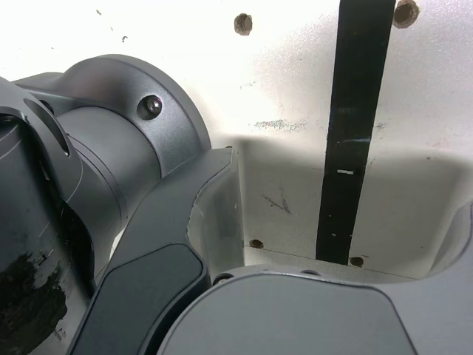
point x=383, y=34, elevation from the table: 0.0 centimeters
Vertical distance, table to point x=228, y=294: 10.5 centimeters
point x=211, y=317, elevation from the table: 11.0 centimeters
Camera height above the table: 13.9 centimeters
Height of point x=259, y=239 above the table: 0.0 centimeters
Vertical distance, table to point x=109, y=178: 5.6 centimeters
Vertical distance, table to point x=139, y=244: 9.5 centimeters
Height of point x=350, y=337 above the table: 10.8 centimeters
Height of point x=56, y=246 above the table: 9.1 centimeters
